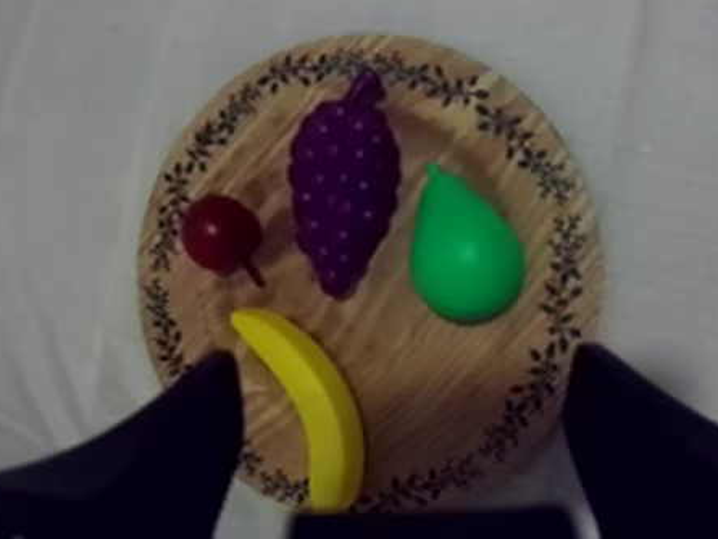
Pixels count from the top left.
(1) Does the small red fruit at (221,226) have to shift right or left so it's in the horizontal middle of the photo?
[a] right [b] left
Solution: a
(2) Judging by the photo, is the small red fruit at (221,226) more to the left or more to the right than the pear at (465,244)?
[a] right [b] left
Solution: b
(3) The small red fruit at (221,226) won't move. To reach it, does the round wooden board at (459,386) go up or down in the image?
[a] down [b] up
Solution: b
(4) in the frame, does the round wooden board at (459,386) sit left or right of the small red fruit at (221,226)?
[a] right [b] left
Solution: a
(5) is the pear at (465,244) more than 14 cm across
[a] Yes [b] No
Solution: b
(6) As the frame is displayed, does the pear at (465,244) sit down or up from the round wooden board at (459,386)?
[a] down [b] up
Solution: b
